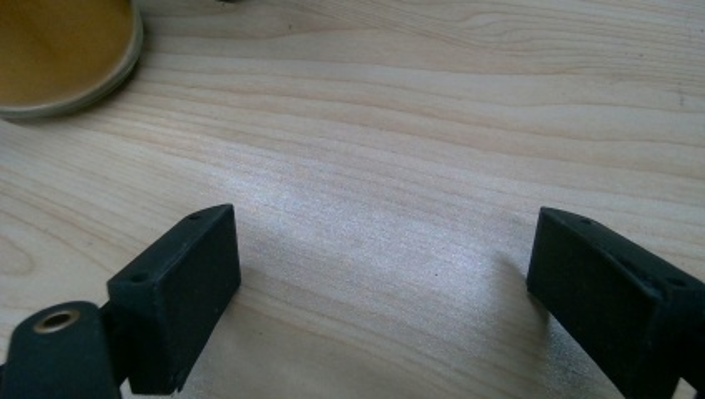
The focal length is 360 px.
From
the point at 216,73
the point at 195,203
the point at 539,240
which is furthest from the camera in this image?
the point at 216,73

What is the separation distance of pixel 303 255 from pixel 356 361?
2.7 cm

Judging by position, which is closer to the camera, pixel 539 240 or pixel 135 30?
pixel 539 240

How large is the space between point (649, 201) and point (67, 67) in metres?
0.166

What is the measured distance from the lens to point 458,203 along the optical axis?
96 mm

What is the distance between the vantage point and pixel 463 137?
10.7cm

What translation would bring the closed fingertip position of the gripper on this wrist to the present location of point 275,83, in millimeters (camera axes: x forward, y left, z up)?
(3, 33, 46)

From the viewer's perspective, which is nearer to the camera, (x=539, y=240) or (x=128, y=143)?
(x=539, y=240)

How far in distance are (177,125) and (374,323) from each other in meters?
0.081

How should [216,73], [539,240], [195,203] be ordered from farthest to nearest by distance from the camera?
[216,73], [195,203], [539,240]

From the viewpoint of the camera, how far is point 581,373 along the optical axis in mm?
77

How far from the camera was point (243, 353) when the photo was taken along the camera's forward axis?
78 millimetres

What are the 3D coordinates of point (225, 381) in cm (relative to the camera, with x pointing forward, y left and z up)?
(7.6, 2.6, -3.8)

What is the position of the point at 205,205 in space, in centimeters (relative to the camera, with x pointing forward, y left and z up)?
(9.6, 3.9, -0.1)

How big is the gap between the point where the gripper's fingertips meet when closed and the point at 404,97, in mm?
42

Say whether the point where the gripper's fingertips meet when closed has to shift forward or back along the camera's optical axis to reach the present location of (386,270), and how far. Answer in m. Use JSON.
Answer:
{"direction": "back", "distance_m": 0.025}

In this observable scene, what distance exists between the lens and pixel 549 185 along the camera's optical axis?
99mm

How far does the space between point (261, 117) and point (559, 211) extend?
83 mm

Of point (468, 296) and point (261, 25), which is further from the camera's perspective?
point (261, 25)

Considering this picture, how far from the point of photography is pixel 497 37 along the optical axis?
12.8cm

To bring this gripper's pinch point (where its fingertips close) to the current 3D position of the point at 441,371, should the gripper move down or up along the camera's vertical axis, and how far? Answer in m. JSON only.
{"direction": "down", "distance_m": 0.028}

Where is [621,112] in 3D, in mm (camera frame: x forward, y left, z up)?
(112, -85, 28)

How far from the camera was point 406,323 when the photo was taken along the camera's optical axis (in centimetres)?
8.1

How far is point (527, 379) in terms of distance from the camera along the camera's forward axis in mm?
76

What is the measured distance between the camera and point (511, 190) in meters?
0.098

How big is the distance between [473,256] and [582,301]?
0.029 meters

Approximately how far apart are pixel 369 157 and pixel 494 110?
0.043 m
